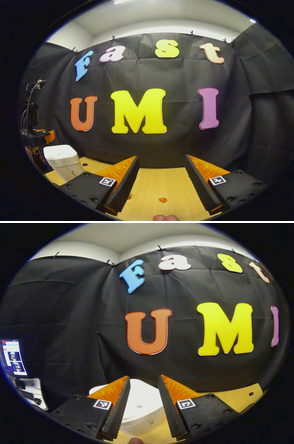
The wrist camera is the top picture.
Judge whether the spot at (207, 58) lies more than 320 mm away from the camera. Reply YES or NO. YES
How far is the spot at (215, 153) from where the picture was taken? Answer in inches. 20.8 in
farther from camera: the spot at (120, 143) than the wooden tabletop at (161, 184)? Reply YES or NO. YES
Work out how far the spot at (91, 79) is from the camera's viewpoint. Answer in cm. 65.8 cm
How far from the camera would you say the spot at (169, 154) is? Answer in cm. 57.6 cm
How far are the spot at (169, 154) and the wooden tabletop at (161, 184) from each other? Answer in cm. 23.7 cm
